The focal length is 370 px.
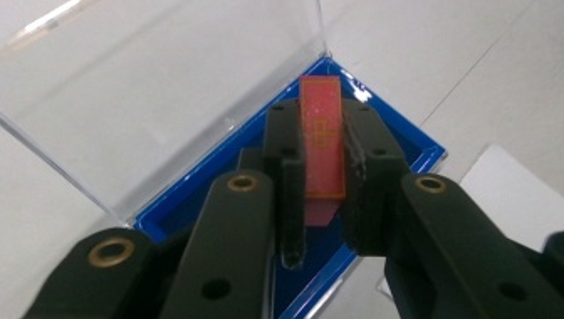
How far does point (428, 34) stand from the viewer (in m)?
0.233

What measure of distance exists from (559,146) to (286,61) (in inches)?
6.58

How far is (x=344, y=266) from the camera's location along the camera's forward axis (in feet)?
0.517

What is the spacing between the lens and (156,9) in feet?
0.753

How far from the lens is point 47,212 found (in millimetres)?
178

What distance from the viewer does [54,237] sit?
173 millimetres

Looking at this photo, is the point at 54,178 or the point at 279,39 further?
the point at 279,39

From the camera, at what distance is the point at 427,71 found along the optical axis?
0.221 metres

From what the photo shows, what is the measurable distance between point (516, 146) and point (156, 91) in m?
0.206

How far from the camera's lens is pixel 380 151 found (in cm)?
8.6

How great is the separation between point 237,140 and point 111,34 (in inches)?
4.36

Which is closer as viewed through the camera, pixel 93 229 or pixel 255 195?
pixel 255 195

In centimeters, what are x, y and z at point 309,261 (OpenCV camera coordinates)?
(1.2, 4.5, 15.9)

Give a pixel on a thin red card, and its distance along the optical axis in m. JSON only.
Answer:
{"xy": [323, 143], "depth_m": 0.103}

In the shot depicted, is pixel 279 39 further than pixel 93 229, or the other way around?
pixel 279 39

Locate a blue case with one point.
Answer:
[398, 133]

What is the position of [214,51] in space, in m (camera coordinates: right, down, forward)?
(-0.040, -0.065, 0.219)

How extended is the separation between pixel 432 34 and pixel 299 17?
0.283 feet

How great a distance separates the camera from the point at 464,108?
21.2 centimetres
